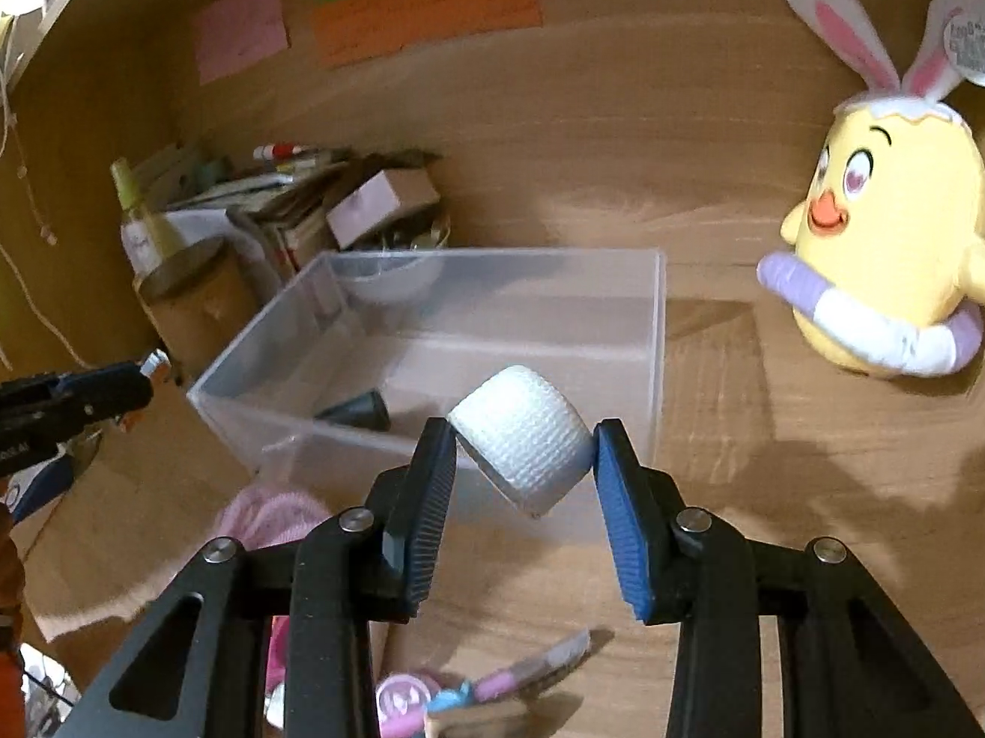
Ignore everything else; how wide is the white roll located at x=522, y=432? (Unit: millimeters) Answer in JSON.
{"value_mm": 33}
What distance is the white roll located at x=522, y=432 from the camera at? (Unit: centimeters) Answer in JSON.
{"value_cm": 10.2}
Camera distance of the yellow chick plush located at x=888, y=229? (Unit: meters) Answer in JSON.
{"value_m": 0.181}
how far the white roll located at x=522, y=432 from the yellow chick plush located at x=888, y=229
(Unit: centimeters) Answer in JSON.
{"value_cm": 21.9}
